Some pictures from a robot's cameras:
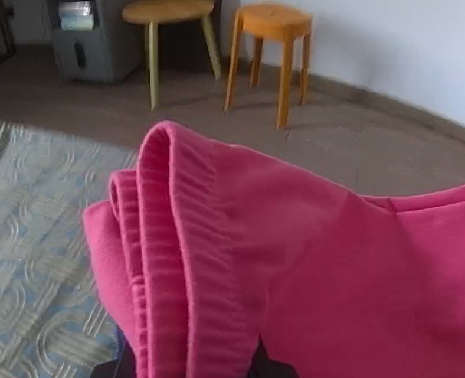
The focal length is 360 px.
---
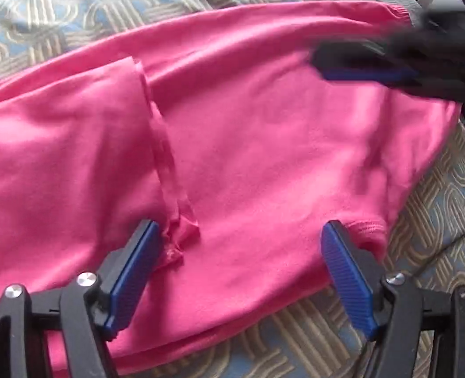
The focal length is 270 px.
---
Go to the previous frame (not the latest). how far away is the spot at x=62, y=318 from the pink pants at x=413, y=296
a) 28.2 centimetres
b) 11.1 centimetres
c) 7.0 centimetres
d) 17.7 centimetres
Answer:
a
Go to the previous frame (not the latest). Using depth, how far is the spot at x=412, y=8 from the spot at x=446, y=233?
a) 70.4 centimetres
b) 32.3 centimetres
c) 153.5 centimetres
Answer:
c
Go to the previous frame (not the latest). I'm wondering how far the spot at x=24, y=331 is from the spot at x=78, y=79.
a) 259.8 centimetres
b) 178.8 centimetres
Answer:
b
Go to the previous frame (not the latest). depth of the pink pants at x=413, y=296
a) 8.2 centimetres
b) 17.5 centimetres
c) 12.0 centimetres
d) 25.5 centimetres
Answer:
b
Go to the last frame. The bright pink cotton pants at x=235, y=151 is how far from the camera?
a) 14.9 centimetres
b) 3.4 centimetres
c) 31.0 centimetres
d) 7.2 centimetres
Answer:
a
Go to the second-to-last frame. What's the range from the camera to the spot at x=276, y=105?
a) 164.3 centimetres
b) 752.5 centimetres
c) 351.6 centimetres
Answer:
a
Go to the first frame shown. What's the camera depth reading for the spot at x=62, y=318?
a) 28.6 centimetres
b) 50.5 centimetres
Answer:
a
